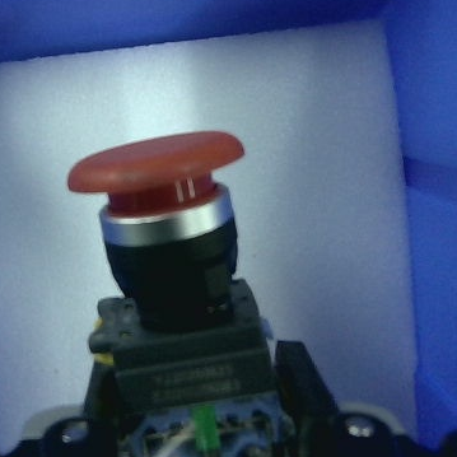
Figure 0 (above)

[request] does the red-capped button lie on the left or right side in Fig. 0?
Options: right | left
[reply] left
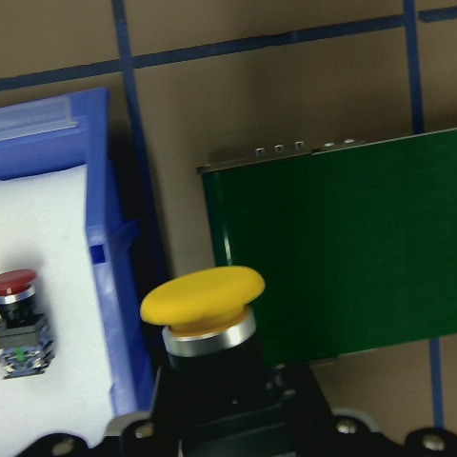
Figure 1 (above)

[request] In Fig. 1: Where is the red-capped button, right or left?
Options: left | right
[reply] left
